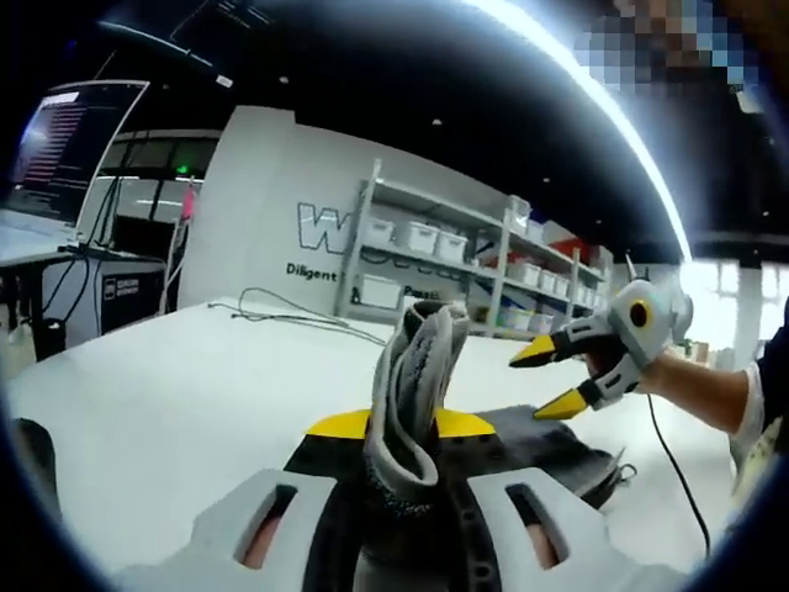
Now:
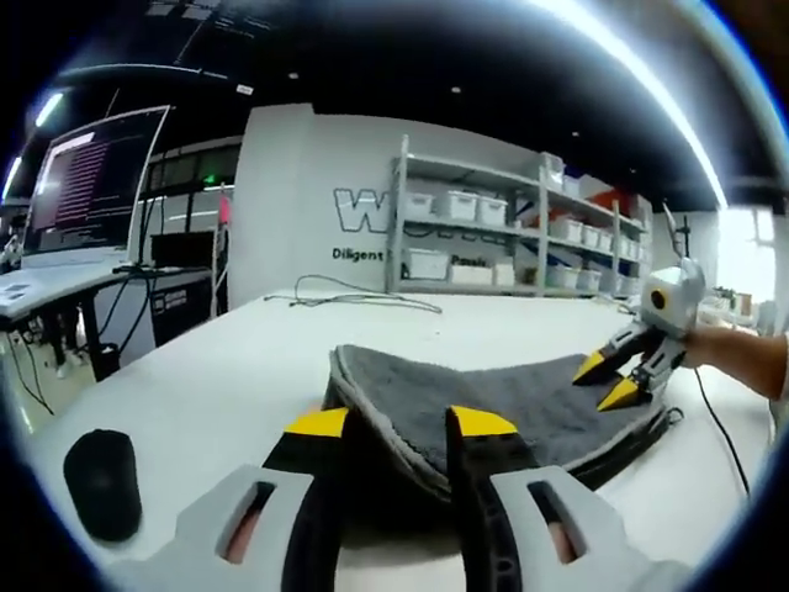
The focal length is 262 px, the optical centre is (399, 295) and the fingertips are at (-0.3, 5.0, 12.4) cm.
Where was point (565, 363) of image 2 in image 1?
[509, 415]
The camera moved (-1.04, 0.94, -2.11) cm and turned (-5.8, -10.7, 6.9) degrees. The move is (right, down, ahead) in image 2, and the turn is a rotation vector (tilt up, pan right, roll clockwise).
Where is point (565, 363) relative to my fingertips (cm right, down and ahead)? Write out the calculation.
In image 1: (509, 415)
Lens distortion: too large to triangulate
Estimated depth ≈ 27.8 cm
Right of the camera ≈ 21.2 cm
Down from the camera ≈ 8.7 cm
From the fingertips = (right, down, depth) - fingertips = (21.2, 8.7, 27.8) - (-0.3, 5.0, 12.4) = (21.5, 3.7, 15.4) cm
Between the fingers? no
